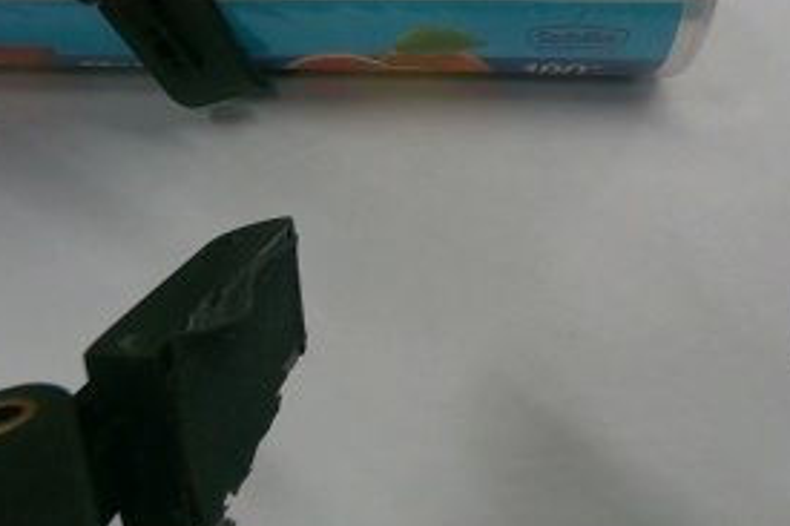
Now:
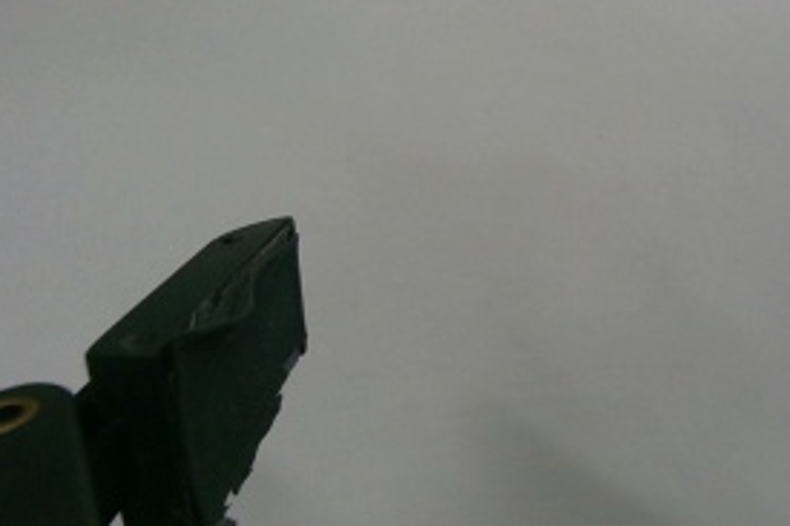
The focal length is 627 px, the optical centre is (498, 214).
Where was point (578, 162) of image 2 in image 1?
[661, 185]
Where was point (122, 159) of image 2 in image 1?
[198, 164]
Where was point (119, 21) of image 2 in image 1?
hidden
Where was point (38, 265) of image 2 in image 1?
[117, 271]
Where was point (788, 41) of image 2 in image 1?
out of view
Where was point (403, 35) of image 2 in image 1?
hidden
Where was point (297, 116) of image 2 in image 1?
[372, 125]
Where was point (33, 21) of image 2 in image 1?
hidden
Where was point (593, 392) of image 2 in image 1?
[679, 434]
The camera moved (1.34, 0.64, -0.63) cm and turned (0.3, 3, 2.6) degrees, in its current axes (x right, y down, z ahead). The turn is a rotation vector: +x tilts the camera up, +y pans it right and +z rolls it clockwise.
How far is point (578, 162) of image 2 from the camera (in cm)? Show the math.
Same point in image 1: (661, 185)
Lens distortion: small
With the camera's turn undone = (661, 185) rotated by (-0.3, -3, -2.6) degrees = (625, 182)
Parallax in x = 625 - 578 = 47 px
Pixels from centre = 625 - 498 = 127 px
Depth = (focal length * move right - pixels from centre * move ahead) / parallax = (627 * 1.34 - 127 * (-0.63)) / 47 = (840.18 - (-80.01)) / 47 = 920.19 / 47 = 19.6 cm
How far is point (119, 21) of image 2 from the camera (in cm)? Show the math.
Same point in image 1: hidden, so can't triangulate
Estimated depth ~ 21.1 cm
